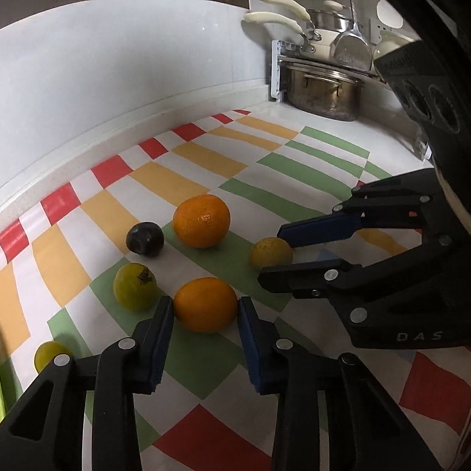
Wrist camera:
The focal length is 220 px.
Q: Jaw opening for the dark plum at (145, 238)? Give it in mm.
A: Something like 28 mm.
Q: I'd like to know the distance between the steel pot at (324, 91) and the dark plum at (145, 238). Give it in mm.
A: My estimate is 462 mm.
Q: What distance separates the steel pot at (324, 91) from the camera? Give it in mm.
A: It's about 328 mm away.
